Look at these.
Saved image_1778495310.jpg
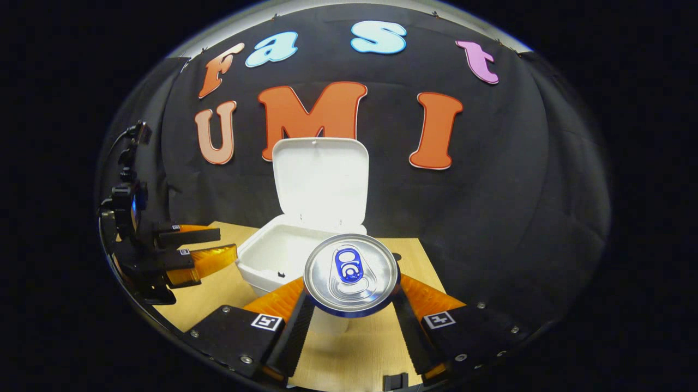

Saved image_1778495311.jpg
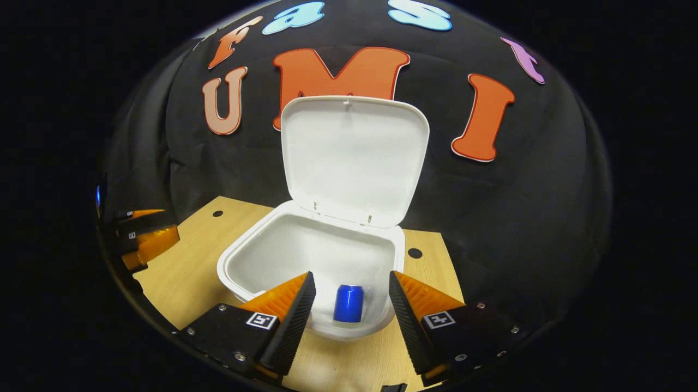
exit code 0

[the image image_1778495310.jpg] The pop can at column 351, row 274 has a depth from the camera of 11.4 cm.
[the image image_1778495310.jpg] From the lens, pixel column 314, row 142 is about 26.0 cm away.
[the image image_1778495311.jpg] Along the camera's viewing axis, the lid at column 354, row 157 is 20.2 cm out.
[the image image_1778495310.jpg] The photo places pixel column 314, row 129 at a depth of 47.6 cm.
